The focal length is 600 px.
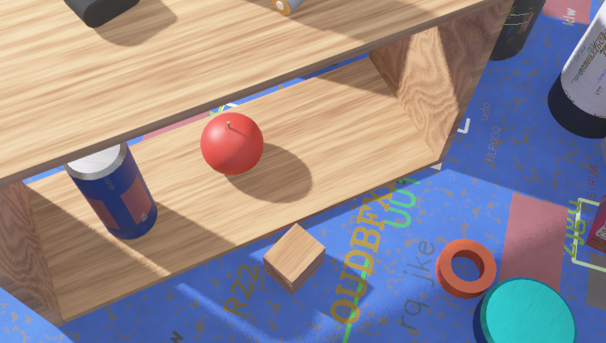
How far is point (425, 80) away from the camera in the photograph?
23.32 inches

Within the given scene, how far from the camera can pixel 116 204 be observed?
1.698ft

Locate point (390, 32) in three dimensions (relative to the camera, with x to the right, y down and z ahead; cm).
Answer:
(5.9, -9.4, 40.5)

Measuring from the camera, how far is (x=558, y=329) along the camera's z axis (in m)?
0.53

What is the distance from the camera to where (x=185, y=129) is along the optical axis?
65.2 cm

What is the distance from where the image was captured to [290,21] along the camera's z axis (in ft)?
1.34

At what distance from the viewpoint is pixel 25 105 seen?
0.37 metres

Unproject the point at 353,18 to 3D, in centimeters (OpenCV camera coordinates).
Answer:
(3.5, -10.5, 41.1)

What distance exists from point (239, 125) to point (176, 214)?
11.2 cm

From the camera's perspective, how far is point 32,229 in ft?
1.88

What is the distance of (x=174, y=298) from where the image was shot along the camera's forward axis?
0.57 m

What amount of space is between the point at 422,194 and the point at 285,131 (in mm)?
162

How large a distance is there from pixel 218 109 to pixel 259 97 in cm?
5.0

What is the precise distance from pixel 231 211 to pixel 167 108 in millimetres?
246

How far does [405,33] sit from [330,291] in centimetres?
27.1

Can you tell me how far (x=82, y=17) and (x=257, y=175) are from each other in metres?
0.28

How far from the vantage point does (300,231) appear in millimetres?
562

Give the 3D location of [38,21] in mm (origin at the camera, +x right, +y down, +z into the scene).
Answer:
(-181, -102, 407)
